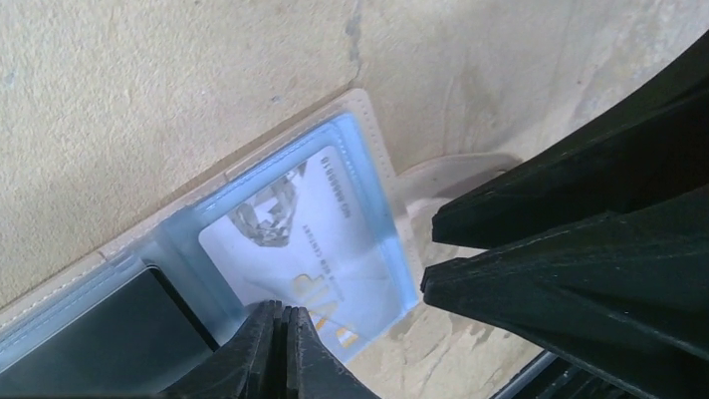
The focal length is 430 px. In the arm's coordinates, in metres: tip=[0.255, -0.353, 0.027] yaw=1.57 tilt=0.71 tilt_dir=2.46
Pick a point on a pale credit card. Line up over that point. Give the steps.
Pale credit card: pixel (292, 249)
Going straight down, the gripper lands at: (266, 298)
Gap right in the image ≈ 0.008 m
Gap up in the image ≈ 0.019 m
Image right, in the arm's axes = (cos(yaw), sin(yaw)) = (cos(1.57), sin(1.57)) = (0.001, 1.000)
Image up, in the arm's axes = (-sin(yaw), cos(yaw)) = (-1.000, 0.001)
Move = gap right * image right + gap up * image up = 0.008 * (0.001, 1.000) + 0.019 * (-1.000, 0.001) = (-0.019, 0.008) m
New position = tip + move = (0.255, -0.353) + (-0.019, 0.008) = (0.236, -0.345) m
Distance to move = sqrt((-0.019)^2 + 0.008^2) = 0.021 m
Lined up to begin with (within 0.02 m)? 0.021 >= 0.02, so no
